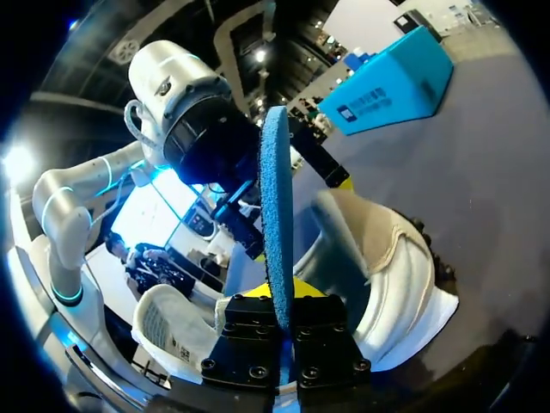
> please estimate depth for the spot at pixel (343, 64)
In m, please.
4.625m
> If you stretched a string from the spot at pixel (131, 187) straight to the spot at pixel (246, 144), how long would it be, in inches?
80.0in
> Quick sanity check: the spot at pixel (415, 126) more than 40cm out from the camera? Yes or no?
no
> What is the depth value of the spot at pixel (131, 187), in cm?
136.8cm
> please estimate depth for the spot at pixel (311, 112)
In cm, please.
566.0cm
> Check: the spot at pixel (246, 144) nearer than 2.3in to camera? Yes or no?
no
